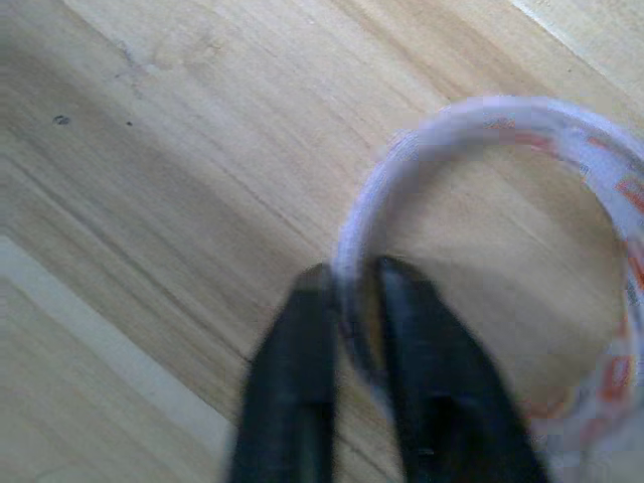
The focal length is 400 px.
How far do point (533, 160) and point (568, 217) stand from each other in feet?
0.060

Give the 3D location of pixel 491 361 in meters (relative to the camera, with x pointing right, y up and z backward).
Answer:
(0.031, -0.022, -0.070)

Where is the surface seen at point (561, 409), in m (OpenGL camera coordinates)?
(0.066, -0.046, -0.105)

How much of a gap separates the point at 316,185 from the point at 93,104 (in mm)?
66

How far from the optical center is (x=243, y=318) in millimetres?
108

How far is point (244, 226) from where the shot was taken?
0.355ft

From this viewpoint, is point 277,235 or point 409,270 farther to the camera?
point 277,235

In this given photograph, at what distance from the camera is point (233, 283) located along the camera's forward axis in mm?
108

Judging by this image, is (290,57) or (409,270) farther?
(290,57)

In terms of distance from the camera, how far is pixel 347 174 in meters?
0.109

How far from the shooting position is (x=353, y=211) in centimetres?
10.8

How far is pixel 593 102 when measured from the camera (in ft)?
0.366

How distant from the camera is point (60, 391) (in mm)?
107

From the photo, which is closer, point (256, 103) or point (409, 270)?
point (409, 270)

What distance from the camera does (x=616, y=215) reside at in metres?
0.108

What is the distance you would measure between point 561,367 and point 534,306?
0.064 feet

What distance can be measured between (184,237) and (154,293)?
17mm

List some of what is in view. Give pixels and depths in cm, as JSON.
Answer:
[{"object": "whitish tape", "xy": [474, 150], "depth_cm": 10.8}]
